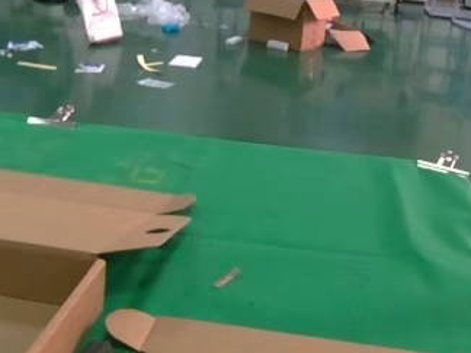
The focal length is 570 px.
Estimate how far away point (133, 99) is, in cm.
328.4
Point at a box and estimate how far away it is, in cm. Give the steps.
Location: (282, 19)
Edge pixels: (250, 16), (326, 25)
Apparent size = √((326 - 250)² + (25 - 16)²) = 77 px
Actual size ≈ 63.3 cm
Depth = focal length × actual size / apparent size = 570 × 63.3 / 77 = 468.6 cm
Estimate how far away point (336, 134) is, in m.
3.082
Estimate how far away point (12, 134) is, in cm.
83.1
